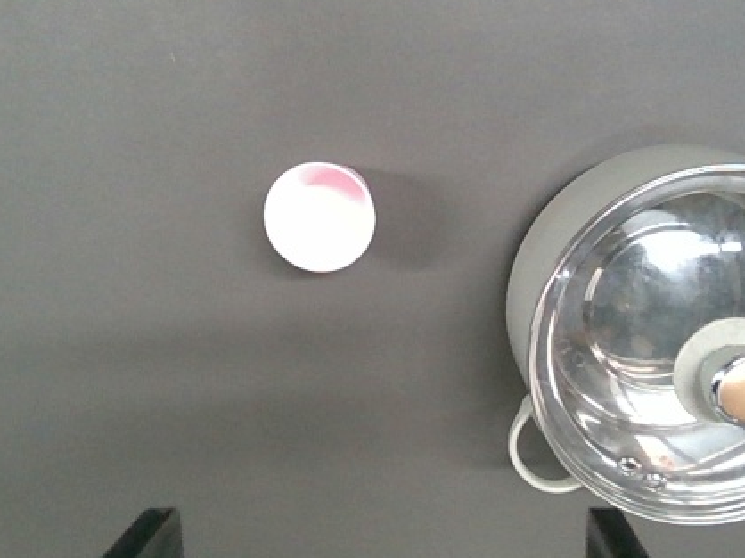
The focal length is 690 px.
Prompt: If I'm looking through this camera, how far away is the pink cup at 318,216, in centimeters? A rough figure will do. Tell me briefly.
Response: The camera is separated from the pink cup at 318,216 by 48cm.

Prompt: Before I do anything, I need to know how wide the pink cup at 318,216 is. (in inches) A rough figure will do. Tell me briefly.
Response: Side to side, the width of the pink cup at 318,216 is about 3in.

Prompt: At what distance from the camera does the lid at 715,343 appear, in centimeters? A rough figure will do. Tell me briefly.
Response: The distance between the lens and the lid at 715,343 is 40cm.

